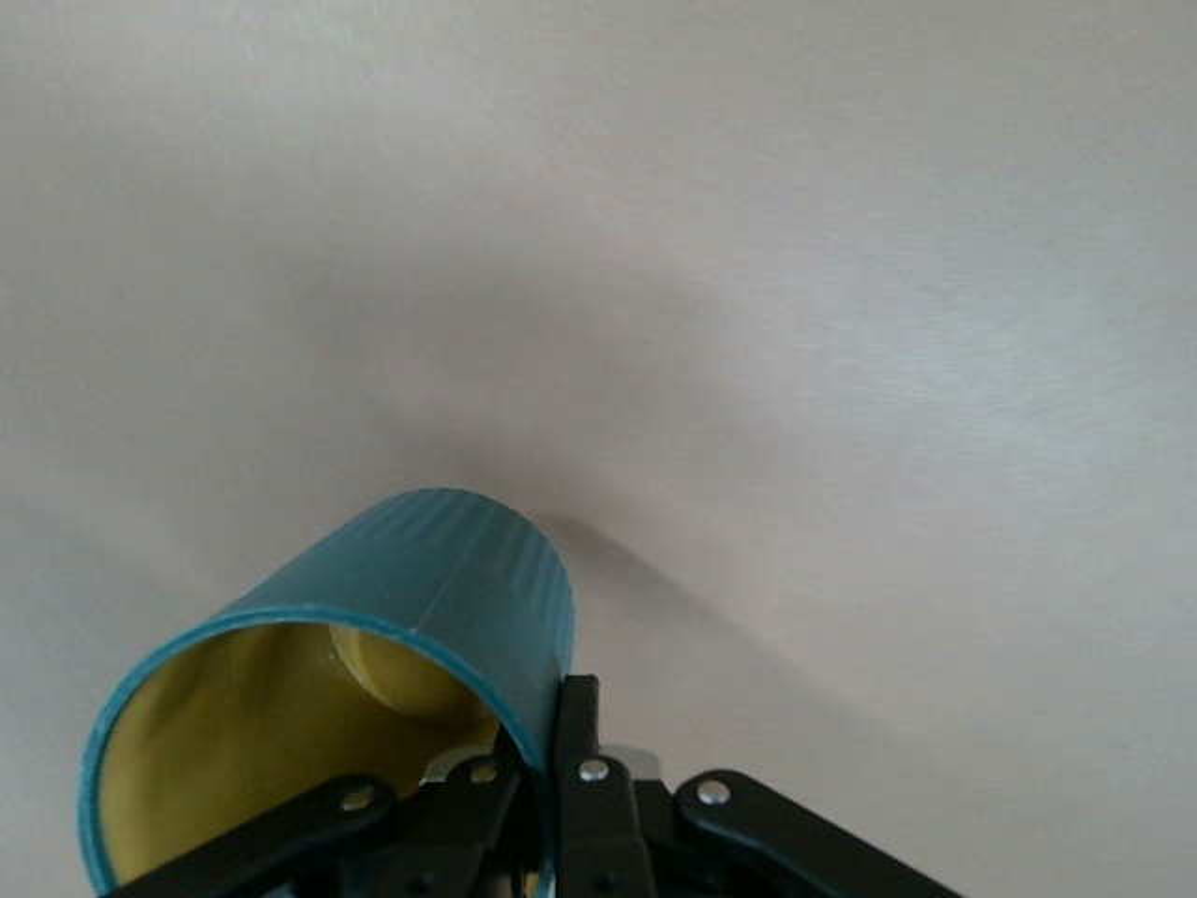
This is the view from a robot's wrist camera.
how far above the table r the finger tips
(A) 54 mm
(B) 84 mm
(B)
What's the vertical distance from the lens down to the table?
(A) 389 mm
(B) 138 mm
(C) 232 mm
(C)
